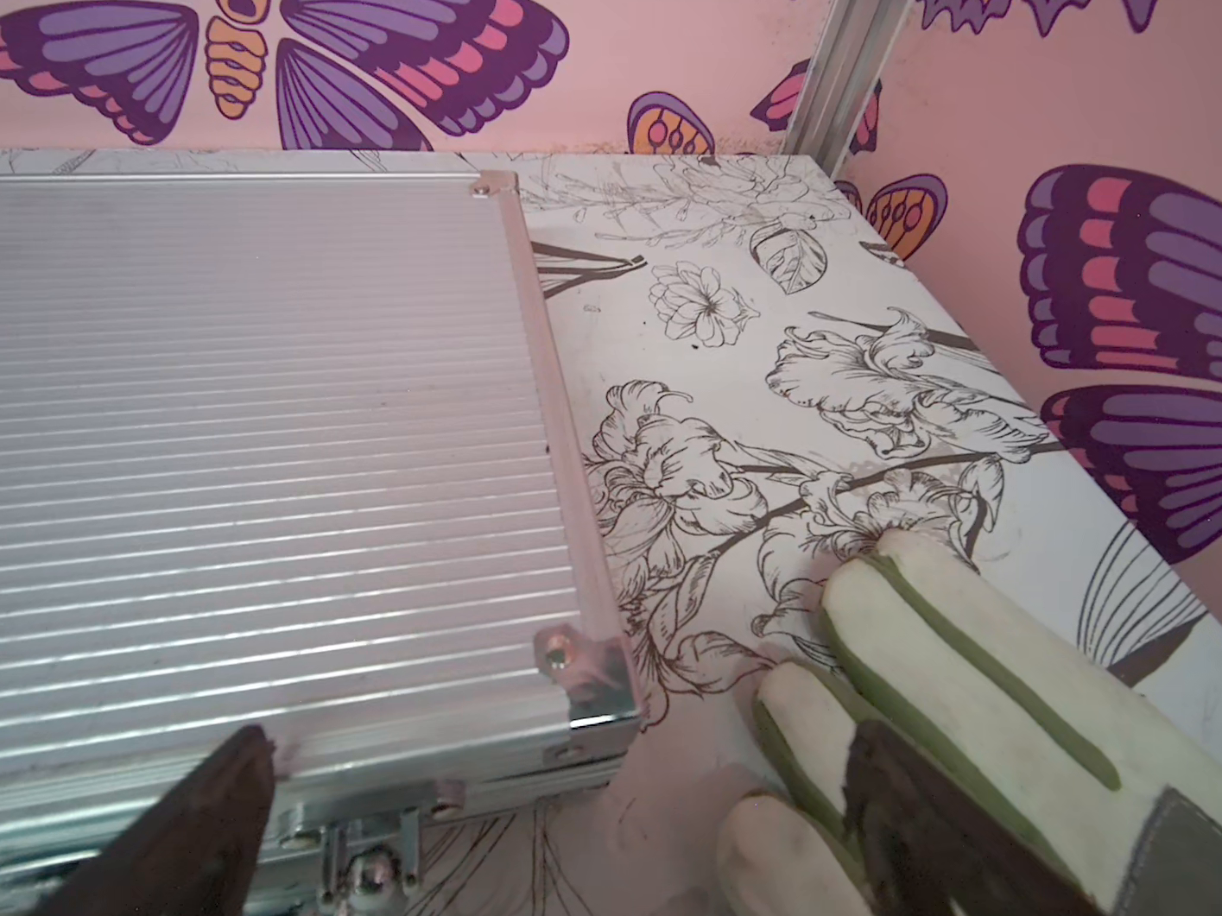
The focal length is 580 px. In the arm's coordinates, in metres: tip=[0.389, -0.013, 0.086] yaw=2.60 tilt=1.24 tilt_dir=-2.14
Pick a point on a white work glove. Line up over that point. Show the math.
White work glove: at (1048, 741)
Spot straight below the gripper: (538, 861)
Offset right in the picture ~ 0.148 m
Offset up in the picture ~ 0.028 m
Picture right, in the arm's axes = (cos(yaw), sin(yaw)) = (cos(2.60), sin(2.60)) = (-0.857, 0.516)
Picture up, in the arm's axes = (-sin(yaw), cos(yaw)) = (-0.516, -0.857)
Move = offset right * picture right + offset up * picture up = 0.148 * (-0.857, 0.516) + 0.028 * (-0.516, -0.857) = (-0.141, 0.052) m
Goal = tip + move = (0.389, -0.013) + (-0.141, 0.052) = (0.248, 0.039) m
Length of the move = sqrt((-0.141)**2 + 0.052**2) = 0.150 m
Lined up before moving (within 0.02 m)? 0.150 >= 0.02, so no
